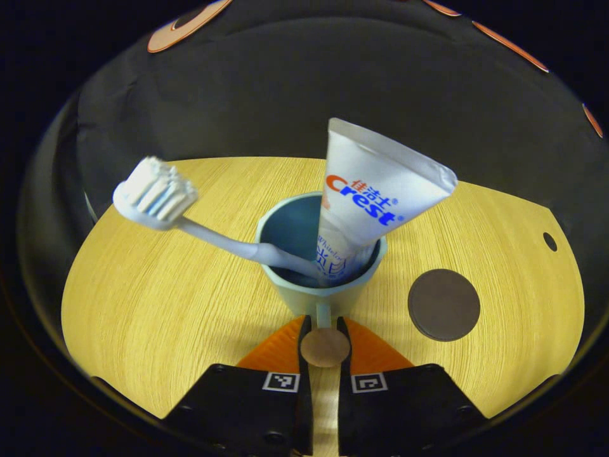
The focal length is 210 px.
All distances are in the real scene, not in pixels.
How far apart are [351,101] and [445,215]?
0.244m

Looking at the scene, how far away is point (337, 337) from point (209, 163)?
45.4cm

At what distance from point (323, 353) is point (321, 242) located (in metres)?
0.066

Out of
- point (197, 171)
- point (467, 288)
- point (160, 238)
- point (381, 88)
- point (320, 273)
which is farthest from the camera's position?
point (197, 171)

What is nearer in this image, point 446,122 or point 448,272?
point 448,272

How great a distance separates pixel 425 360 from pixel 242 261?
0.790 feet

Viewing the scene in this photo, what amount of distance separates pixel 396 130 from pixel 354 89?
101mm

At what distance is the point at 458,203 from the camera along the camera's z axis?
0.270 metres

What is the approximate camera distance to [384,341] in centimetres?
9.2

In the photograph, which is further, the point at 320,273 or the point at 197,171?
the point at 197,171

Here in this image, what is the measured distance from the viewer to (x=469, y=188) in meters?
0.294

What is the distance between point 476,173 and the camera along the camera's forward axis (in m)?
0.277

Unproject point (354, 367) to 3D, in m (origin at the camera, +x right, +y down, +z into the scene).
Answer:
(0.021, 0.073, 0.071)

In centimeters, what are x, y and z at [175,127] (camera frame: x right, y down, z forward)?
(-29.7, -25.8, 33.5)

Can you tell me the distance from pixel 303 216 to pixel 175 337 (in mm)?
215

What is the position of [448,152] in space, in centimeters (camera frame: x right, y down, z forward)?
(24.7, -15.6, 26.5)

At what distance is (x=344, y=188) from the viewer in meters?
0.071

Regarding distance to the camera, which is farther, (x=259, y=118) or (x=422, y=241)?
(x=259, y=118)

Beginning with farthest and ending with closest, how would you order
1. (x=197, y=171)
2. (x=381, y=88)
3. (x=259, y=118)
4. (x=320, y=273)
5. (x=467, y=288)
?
(x=197, y=171) > (x=259, y=118) > (x=381, y=88) > (x=467, y=288) > (x=320, y=273)

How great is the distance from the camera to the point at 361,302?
18.8 centimetres

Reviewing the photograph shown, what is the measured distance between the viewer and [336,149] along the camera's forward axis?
0.067 metres

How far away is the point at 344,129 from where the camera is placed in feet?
0.207

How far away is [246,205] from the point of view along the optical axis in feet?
0.977
